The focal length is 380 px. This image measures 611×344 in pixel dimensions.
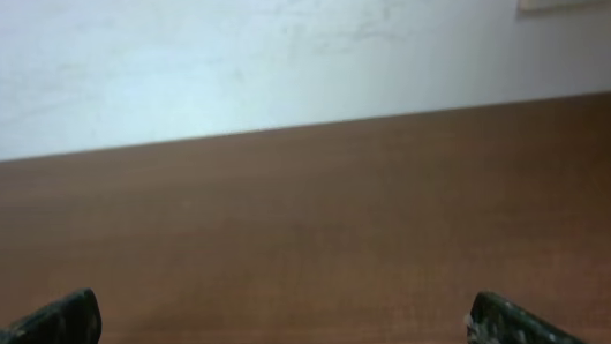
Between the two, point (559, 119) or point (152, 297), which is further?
point (559, 119)

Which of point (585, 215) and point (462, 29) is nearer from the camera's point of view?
point (585, 215)

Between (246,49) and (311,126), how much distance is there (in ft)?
0.530

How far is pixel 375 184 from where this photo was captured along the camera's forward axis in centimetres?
45.8

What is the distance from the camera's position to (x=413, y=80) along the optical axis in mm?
599

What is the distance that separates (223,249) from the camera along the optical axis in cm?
37.9

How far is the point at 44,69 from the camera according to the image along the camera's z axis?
0.565 m

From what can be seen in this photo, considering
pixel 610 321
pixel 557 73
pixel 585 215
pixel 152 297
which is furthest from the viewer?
pixel 557 73

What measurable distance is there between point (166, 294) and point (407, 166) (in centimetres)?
32.2

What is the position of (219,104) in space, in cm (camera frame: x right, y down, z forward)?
(-14.0, -11.0, 60.4)

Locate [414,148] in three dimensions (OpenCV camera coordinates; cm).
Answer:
(15.0, -3.2, 52.7)

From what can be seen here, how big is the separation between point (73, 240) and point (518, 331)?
46.6 centimetres

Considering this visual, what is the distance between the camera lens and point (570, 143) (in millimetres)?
496

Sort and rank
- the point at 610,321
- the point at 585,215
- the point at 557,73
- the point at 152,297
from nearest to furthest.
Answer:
the point at 610,321 → the point at 152,297 → the point at 585,215 → the point at 557,73

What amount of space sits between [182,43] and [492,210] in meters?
0.471

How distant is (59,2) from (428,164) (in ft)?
1.846

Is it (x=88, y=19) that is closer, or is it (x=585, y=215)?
(x=585, y=215)

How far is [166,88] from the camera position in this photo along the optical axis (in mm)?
587

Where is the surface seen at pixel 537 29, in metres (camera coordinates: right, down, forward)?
(0.340, -0.209, 0.569)

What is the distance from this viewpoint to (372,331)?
0.283 meters

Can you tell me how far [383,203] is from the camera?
42.3 cm

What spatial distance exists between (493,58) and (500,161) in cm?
19.9

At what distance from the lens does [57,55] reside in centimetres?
55.5
